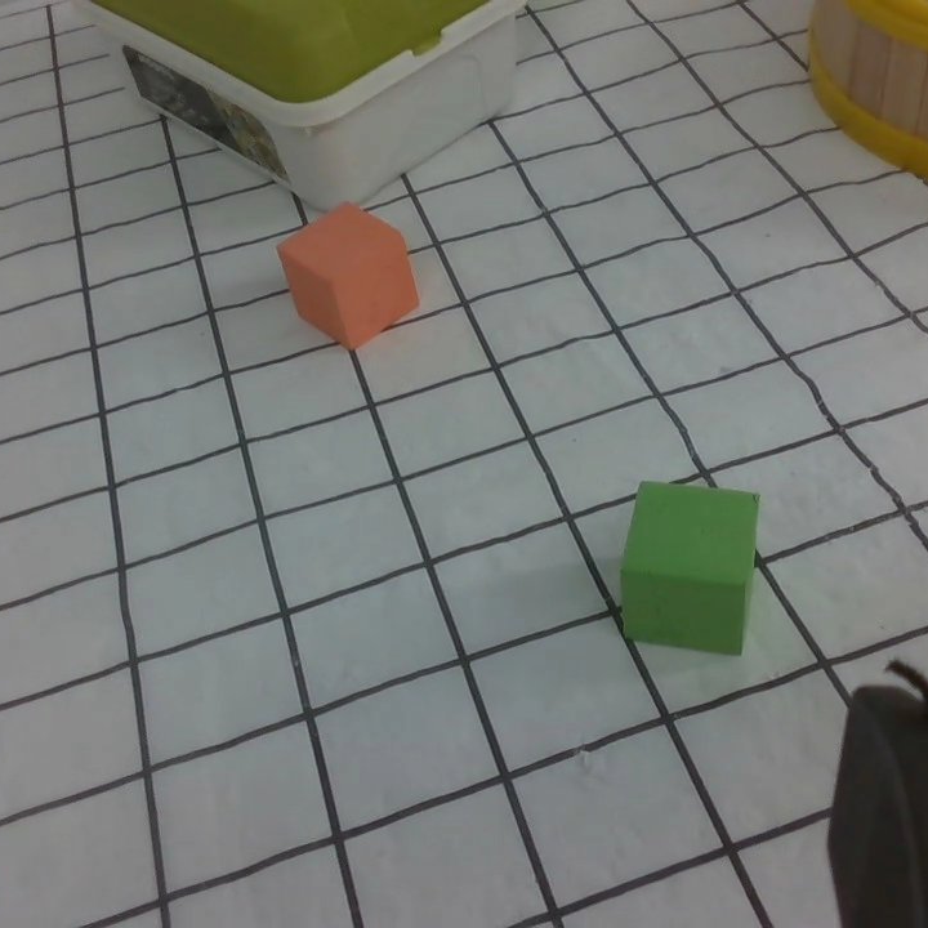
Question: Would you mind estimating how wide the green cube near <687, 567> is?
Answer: around 0.036 meters

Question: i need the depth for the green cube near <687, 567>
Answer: around 0.320 meters

